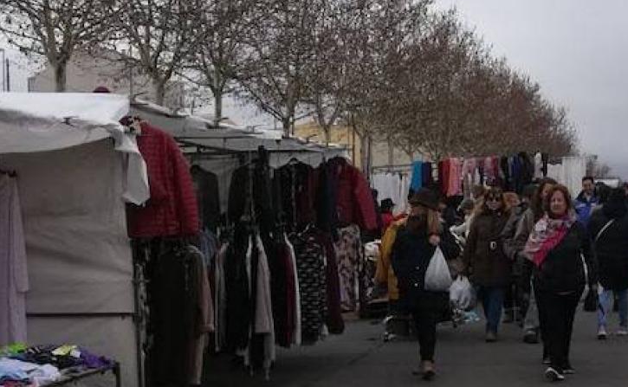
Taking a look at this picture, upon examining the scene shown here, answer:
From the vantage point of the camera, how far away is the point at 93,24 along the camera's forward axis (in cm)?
1640

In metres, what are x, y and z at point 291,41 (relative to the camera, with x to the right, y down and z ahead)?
(-0.47, -3.15, 22.61)

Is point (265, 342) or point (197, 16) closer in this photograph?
point (265, 342)

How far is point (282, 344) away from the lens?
965cm

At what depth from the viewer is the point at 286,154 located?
11522mm

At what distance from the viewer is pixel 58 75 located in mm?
17025

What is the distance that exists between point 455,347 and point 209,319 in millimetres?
5017

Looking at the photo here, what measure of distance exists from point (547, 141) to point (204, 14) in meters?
43.9

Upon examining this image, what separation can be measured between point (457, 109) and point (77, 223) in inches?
1282

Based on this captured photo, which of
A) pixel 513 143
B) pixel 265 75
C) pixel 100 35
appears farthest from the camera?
pixel 513 143

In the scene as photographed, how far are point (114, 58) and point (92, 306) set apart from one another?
1456 centimetres

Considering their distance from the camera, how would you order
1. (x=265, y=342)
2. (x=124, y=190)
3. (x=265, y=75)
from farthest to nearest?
1. (x=265, y=75)
2. (x=265, y=342)
3. (x=124, y=190)

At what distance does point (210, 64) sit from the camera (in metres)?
22.6

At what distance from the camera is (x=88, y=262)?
702 centimetres

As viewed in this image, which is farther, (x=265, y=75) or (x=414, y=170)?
(x=265, y=75)

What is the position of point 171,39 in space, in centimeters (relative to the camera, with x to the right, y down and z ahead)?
(-258, -279, 1965)

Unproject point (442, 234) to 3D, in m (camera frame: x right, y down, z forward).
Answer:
(1.39, 0.44, 11.85)

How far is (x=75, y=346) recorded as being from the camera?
22.7 ft

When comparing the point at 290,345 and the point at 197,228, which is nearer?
the point at 197,228

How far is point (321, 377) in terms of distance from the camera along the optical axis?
1067cm

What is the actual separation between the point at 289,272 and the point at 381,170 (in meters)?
16.7

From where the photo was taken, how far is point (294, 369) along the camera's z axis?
37.0ft

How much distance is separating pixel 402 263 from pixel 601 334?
12.3 ft
